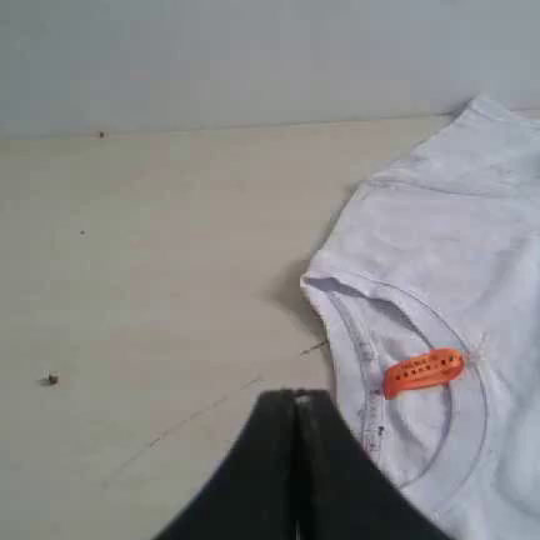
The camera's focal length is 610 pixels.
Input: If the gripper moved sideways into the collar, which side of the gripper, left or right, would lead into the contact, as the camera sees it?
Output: right
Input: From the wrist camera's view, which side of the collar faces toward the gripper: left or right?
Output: left
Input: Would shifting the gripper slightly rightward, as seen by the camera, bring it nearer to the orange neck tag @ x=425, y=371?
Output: yes
